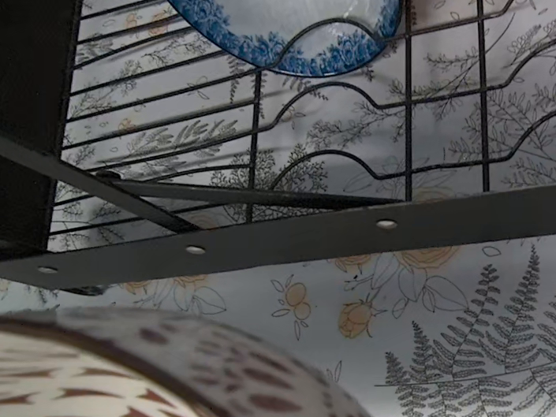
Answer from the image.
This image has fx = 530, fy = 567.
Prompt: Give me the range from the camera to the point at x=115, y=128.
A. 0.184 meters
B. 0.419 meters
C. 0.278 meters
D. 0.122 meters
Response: B.

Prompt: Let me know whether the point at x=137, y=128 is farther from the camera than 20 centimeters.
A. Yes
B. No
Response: A.

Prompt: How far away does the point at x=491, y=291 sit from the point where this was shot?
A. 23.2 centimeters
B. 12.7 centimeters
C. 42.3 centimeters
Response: A.

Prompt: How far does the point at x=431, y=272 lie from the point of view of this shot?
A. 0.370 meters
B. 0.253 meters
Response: B.

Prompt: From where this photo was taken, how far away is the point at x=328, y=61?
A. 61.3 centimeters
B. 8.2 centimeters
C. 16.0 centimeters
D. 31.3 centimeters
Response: D.

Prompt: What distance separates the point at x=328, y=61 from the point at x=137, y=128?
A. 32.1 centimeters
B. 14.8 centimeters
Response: B.

